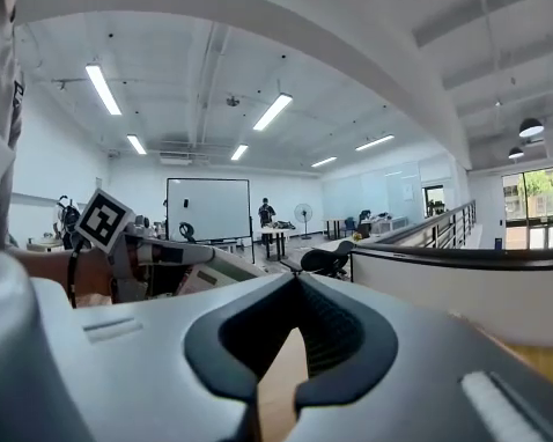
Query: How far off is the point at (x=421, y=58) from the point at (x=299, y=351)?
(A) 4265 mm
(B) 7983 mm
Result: (A)
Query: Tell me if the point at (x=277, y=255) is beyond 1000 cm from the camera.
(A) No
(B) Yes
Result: (A)
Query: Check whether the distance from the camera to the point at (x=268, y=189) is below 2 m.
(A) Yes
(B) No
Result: (B)
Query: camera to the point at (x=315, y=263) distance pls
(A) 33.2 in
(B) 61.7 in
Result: (A)
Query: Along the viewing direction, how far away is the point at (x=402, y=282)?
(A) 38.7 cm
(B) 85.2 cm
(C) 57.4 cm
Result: (C)
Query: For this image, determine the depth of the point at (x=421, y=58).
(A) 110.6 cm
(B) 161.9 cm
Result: (B)
